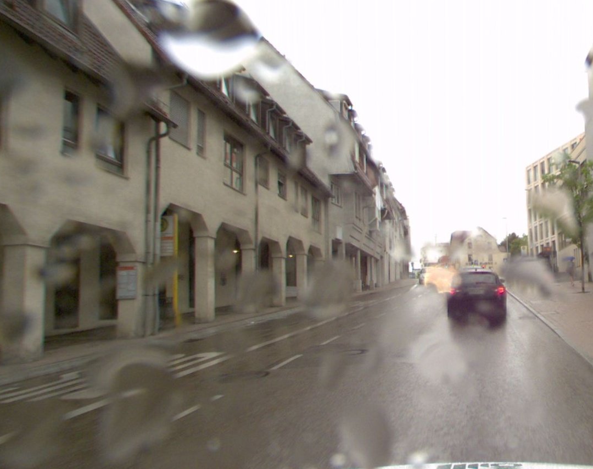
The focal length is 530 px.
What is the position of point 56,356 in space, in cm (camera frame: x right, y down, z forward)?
(-463, 252, 1306)

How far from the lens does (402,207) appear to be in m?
67.3

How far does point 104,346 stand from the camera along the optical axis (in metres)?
14.4

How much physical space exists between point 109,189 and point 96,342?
374 cm

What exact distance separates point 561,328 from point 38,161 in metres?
11.5

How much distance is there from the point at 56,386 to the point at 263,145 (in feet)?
52.0

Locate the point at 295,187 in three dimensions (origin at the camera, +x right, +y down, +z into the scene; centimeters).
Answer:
(21, -236, 2880)

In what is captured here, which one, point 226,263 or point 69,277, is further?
point 226,263

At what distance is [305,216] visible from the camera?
97.7 ft

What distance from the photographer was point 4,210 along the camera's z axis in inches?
479

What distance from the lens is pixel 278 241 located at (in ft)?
84.1

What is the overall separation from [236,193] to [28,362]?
10638mm

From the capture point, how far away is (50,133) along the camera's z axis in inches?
522

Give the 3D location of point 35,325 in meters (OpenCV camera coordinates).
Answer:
(-4.76, 1.80, 12.53)

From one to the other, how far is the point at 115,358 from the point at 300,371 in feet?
20.0

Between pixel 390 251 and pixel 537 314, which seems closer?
pixel 537 314

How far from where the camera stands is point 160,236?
56.9 feet

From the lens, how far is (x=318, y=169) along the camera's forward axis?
34111 millimetres

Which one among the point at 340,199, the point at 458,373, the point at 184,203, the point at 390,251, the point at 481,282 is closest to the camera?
the point at 458,373

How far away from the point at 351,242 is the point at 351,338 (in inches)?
941

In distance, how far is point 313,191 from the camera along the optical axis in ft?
104

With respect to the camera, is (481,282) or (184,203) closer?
(481,282)

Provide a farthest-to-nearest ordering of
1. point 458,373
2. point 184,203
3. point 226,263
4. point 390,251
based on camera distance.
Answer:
point 390,251 → point 226,263 → point 184,203 → point 458,373
